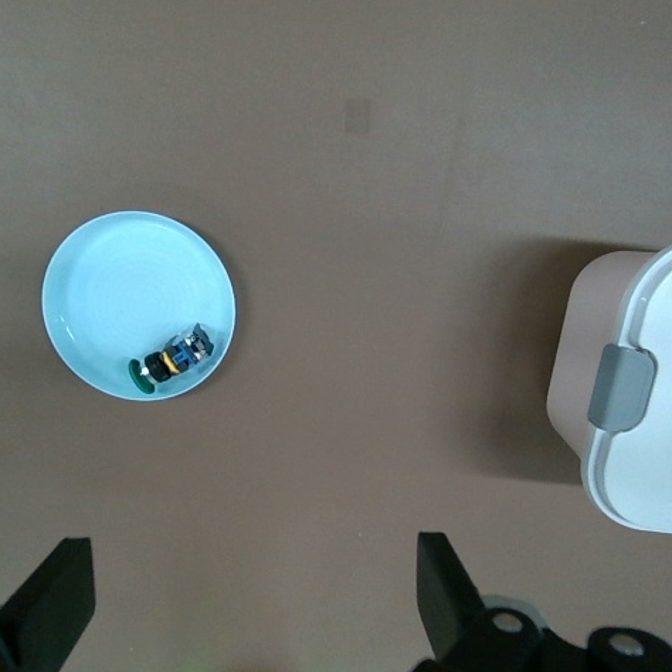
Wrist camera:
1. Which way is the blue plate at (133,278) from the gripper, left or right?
left
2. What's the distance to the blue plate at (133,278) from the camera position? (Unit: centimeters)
53.7
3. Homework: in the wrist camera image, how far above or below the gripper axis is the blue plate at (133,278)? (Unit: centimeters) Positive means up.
8.7
